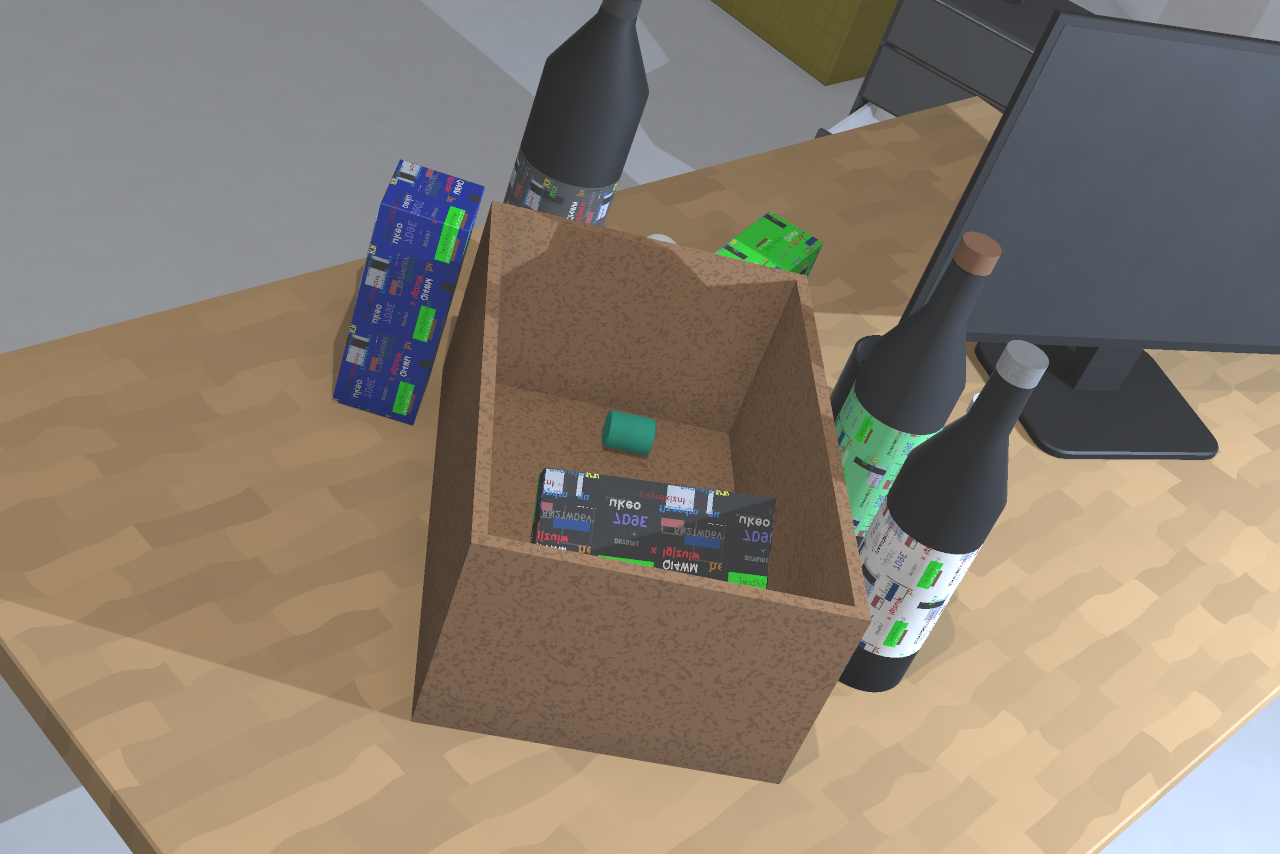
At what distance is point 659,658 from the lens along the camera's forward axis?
1.092 metres

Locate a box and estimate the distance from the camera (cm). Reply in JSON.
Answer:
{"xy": [406, 291], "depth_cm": 126.8}

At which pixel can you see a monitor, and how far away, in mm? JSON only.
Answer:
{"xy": [1126, 227], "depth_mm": 1513}

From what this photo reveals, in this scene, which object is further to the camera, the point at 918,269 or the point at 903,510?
the point at 918,269

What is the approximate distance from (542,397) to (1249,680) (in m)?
0.638

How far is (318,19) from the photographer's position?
10.612 ft

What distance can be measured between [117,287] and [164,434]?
4.252ft

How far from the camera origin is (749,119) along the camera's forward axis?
345.7cm

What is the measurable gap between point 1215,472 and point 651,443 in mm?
612

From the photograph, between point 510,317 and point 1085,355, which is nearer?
point 510,317

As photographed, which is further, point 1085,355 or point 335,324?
point 1085,355

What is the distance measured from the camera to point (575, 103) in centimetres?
134.6

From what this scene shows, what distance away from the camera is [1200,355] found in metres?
1.816

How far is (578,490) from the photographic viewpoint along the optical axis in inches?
44.88

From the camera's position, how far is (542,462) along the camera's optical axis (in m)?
1.356

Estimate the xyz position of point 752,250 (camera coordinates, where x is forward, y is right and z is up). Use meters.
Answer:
(1.557, 0.103, 0.162)

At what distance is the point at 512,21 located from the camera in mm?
3468

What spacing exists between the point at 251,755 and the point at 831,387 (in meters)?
0.695

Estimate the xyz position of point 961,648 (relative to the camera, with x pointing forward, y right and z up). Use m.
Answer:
(1.343, 0.255, -0.175)
